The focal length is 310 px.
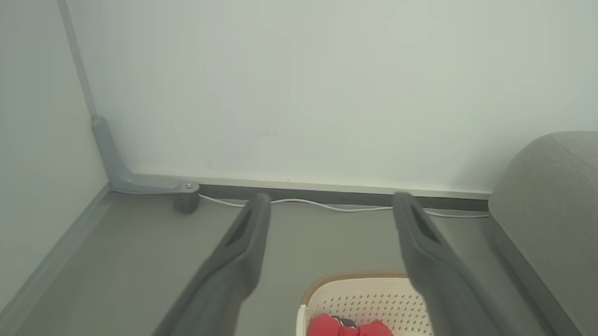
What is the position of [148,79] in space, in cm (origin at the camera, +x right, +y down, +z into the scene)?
(-33.0, -19.7, 72.6)

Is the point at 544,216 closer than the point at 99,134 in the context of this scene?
Yes

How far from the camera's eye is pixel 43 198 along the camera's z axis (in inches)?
24.21

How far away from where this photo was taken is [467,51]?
0.655 meters

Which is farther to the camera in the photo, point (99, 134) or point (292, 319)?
point (99, 134)

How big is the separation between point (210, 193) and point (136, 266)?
260 mm

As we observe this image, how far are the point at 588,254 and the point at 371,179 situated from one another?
0.516 m

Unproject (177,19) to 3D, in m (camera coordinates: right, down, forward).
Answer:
(-0.244, -0.301, 0.655)

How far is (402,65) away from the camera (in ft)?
2.236

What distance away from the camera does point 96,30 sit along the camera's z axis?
670mm

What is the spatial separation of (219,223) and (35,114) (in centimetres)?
42.3

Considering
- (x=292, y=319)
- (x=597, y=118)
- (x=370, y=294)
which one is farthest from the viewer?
(x=597, y=118)

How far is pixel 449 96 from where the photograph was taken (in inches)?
28.11

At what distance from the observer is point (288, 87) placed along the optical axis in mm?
725

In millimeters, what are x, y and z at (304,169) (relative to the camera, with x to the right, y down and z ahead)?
(19, 4, 848)

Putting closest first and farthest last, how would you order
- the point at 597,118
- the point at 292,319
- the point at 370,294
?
the point at 370,294 → the point at 292,319 → the point at 597,118

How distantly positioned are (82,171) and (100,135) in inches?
3.59

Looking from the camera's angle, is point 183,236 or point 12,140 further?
point 183,236

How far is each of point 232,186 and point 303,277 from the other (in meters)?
0.329

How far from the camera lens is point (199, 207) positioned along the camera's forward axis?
2.840ft

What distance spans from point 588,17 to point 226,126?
87.4 centimetres

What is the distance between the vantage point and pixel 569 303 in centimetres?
46.3

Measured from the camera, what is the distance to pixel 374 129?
2.535 ft
